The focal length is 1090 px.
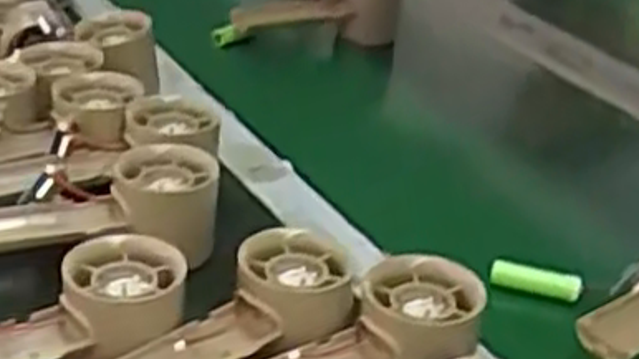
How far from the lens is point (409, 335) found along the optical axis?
50.7 cm

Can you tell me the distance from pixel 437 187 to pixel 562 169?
0.688 ft

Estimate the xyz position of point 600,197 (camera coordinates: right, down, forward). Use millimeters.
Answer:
(481, 31, 1896)

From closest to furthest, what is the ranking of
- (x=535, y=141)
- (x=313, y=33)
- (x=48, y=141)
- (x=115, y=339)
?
1. (x=115, y=339)
2. (x=48, y=141)
3. (x=313, y=33)
4. (x=535, y=141)

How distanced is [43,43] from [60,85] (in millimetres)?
67

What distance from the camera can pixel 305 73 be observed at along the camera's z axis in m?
1.04

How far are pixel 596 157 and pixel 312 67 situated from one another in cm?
91.5

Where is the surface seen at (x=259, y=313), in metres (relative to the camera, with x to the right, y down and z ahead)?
(-0.028, 0.063, 0.514)

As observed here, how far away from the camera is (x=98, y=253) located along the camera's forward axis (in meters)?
0.53

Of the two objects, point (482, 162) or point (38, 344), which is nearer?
point (38, 344)

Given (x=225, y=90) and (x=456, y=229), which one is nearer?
(x=225, y=90)

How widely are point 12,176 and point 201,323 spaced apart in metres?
0.18

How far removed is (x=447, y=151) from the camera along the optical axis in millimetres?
1771

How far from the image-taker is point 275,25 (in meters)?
0.94

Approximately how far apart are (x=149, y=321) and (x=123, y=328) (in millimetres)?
12

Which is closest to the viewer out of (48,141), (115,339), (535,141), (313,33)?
(115,339)

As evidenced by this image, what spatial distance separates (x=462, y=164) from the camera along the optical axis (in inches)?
71.38

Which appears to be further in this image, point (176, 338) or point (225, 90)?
point (225, 90)

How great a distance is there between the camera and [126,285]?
517mm

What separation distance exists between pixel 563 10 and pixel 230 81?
0.50 m

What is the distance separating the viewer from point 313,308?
20.40 inches

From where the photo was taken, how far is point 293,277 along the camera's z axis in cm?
53.0

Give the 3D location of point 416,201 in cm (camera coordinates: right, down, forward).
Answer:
(16.1, 3.6, 183.0)
